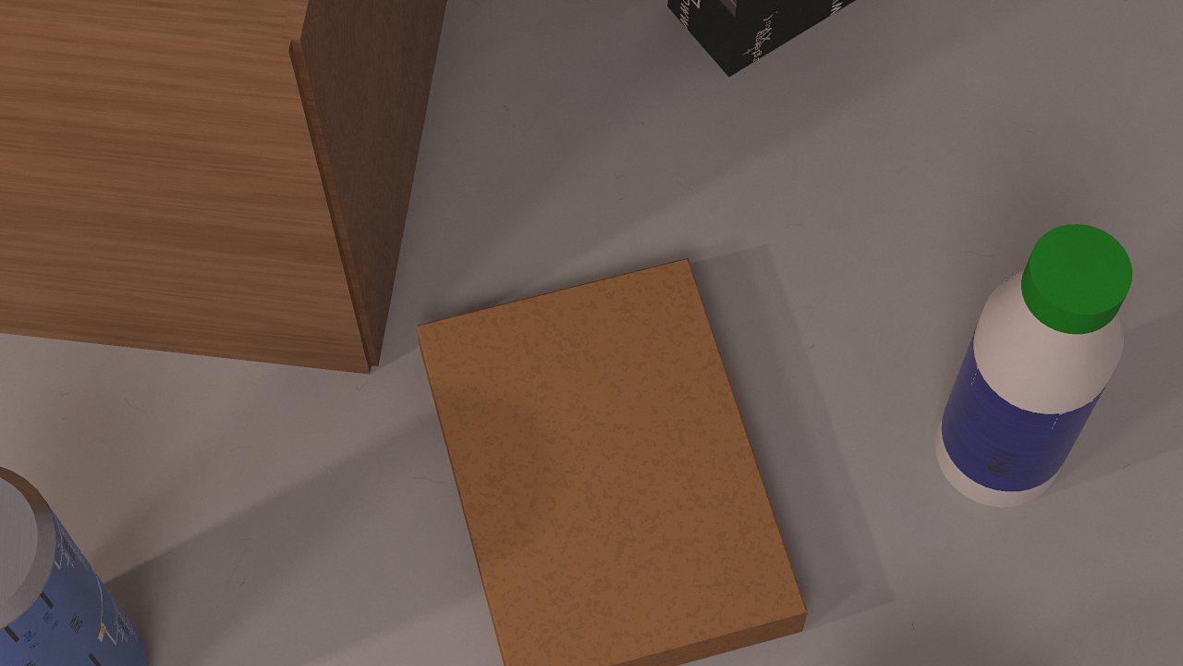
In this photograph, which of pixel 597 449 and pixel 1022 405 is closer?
pixel 1022 405

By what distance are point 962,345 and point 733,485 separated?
0.109 meters

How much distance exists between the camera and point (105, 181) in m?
0.615

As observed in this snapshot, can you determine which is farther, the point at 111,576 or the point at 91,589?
the point at 111,576

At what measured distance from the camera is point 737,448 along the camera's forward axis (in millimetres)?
684

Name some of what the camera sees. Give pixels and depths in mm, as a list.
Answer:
- box (609, 476): 680 mm

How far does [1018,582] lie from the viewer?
0.687 meters

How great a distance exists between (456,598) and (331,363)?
9.8 centimetres

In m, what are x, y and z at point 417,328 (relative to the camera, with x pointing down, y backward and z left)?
(-0.001, -0.705, 0.061)

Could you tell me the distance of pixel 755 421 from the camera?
28.09 inches

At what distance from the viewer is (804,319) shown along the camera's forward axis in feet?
2.398

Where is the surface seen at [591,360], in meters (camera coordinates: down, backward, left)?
(0.010, -0.699, 0.000)

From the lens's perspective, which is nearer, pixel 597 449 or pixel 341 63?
pixel 341 63

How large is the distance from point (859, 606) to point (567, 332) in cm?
13.9

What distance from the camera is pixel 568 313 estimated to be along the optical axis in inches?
27.84

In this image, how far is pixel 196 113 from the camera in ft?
1.874

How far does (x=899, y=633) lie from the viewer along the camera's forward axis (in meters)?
0.679

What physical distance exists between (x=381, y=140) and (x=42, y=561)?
197 mm
